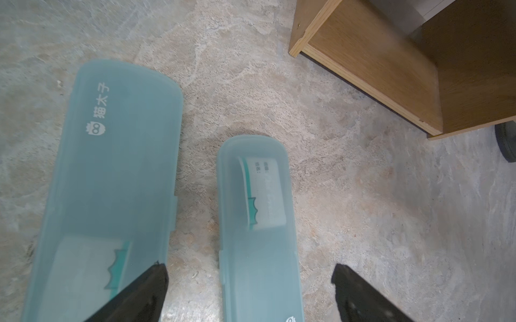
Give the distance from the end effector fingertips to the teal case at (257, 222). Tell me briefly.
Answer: 7 centimetres.
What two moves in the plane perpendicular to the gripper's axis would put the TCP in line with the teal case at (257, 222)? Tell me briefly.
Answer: Shift 1 centimetre to the right and 3 centimetres down.
